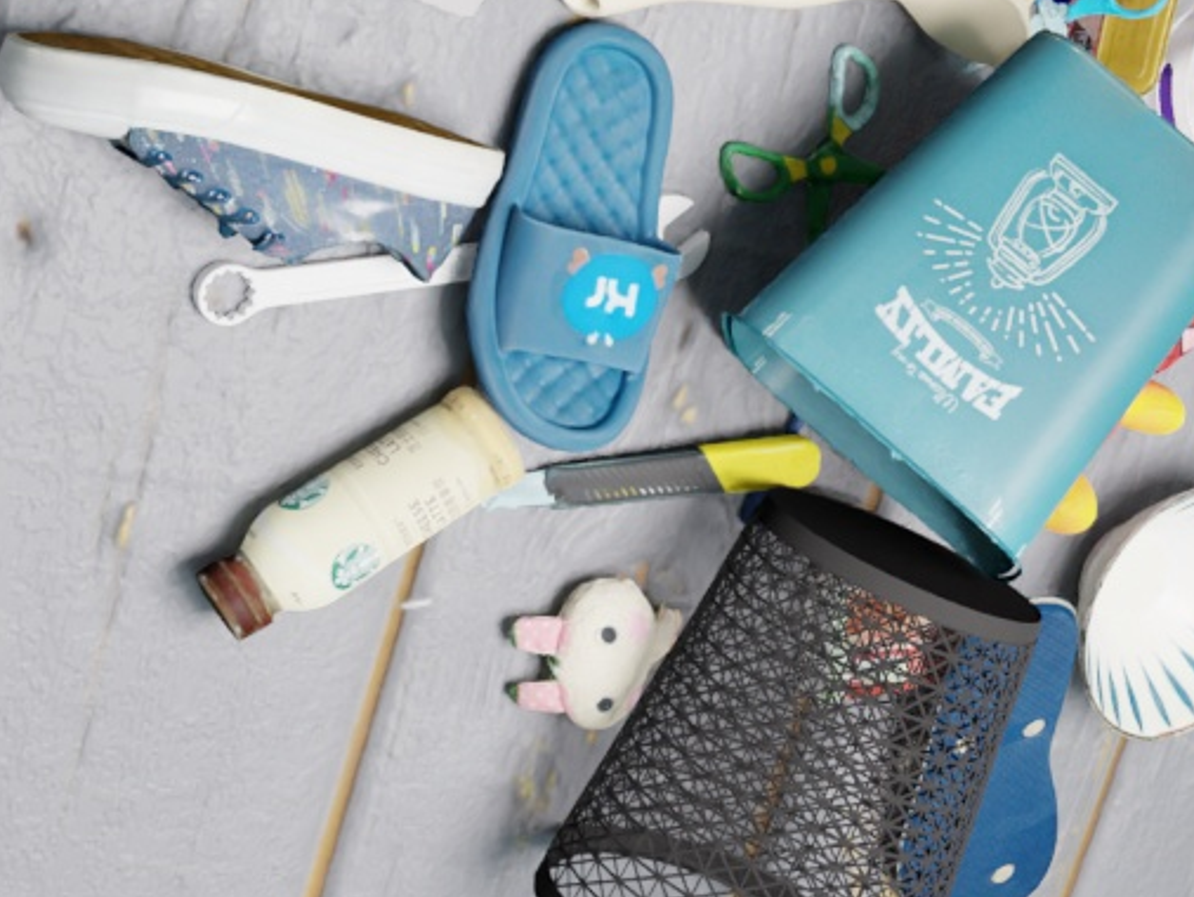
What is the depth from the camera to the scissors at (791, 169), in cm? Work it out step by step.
Edges: (729, 195), (879, 67)
Physical size across the view ≈ 10.6 cm
Size in pixels = √((879 − 729)² + (195 − 67)²) = 197 px
Focal length ≈ 2170 px
Distance from the camera = focal length × physical size / size in pixels = 2170 × 10.6 / 197 = 116.8 cm
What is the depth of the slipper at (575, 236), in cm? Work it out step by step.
Edges: (648, 39), (529, 442)
Physical size across the view ≈ 20.6 cm
Size in pixels = √((648 − 529)² + (442 − 39)²) = 420 px
Distance from the camera = focal length × physical size / size in pixels = 2170 × 20.6 / 420 = 106.4 cm
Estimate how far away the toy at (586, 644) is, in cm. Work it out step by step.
Edges: (508, 624), (683, 624)
Physical size across the view ≈ 9.6 cm
Size in pixels = 683 − 508 = 175 px
Distance from the camera = focal length × physical size / size in pixels = 2170 × 9.6 / 175 = 119.0 cm
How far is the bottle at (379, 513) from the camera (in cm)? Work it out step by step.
Edges: (213, 609), (504, 422)
Physical size across the view ≈ 16.9 cm
Size in pixels = √((504 − 213)² + (609 − 422)²) = 346 px
Distance from the camera = focal length × physical size / size in pixels = 2170 × 16.9 / 346 = 106.0 cm
